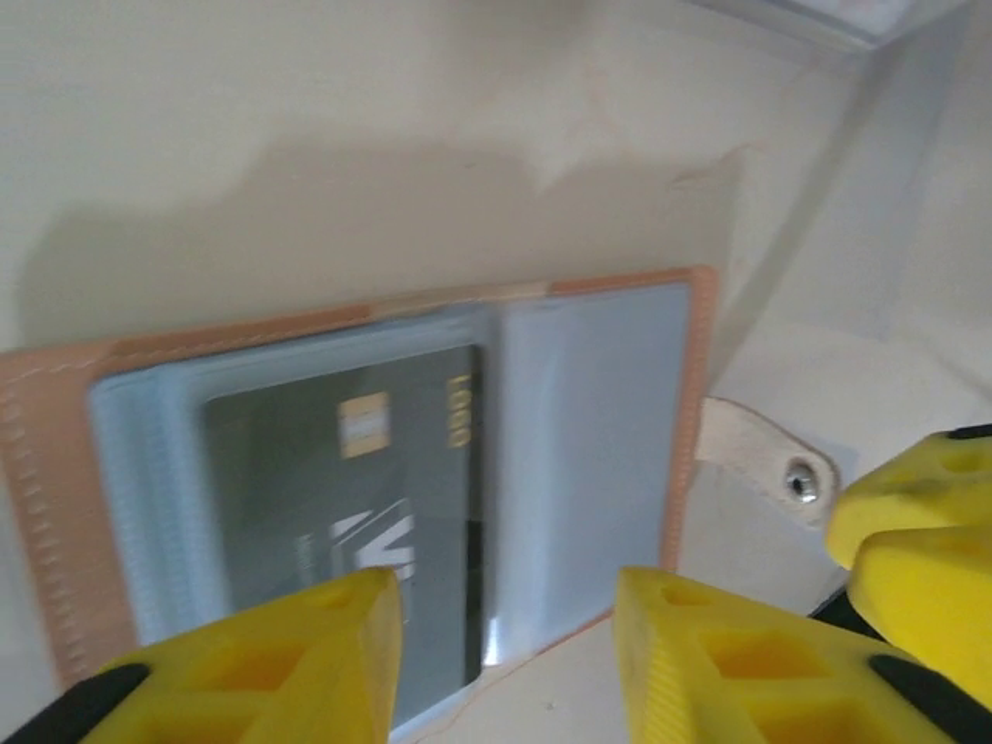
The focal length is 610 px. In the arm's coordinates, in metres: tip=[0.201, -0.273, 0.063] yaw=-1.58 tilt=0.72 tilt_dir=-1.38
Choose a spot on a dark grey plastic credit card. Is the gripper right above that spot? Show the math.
Dark grey plastic credit card: pixel (341, 496)
Going straight down, the gripper lands at: (393, 510)
Gap right in the picture ≈ -0.010 m
Gap up in the picture ≈ 0.006 m
Picture right, in the arm's axes = (cos(yaw), sin(yaw)) = (cos(-1.58), sin(-1.58)) = (-0.009, -1.000)
Picture up, in the arm's axes = (-sin(yaw), cos(yaw)) = (1.000, -0.009)
Move = gap right × picture right + gap up × picture up = -0.010 × (-0.009, -1.000) + 0.006 × (1.000, -0.009) = (0.006, 0.010) m
Goal = tip + move = (0.201, -0.273) + (0.006, 0.010) = (0.207, -0.263) m
Distance to move = √(0.006² + 0.010²) = 0.012 m
Lined up (within 0.02 m)? 0.012 < 0.02, so yes
